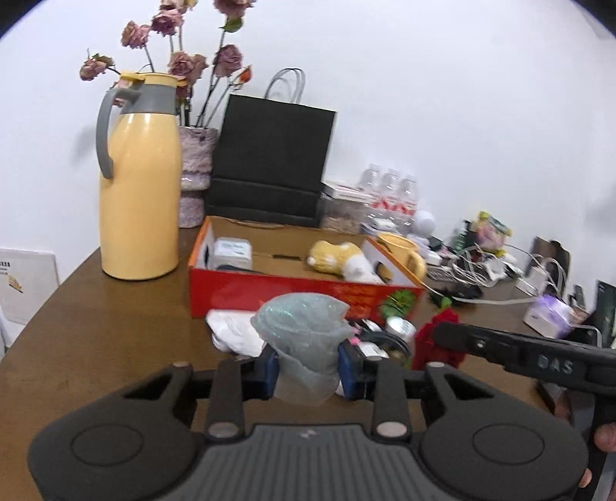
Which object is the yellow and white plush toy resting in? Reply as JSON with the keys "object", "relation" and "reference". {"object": "yellow and white plush toy", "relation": "in", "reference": "red cardboard box"}
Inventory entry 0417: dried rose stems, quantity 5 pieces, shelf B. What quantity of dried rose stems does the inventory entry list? The entry lists 5 pieces.
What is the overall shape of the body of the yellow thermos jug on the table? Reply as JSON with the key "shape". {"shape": "cylindrical"}
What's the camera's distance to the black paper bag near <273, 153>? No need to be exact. 0.59 m
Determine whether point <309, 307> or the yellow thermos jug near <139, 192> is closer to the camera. point <309, 307>
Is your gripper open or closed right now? Your gripper is partly open, with its fingers apart on either side of a crumpled translucent plastic bag.
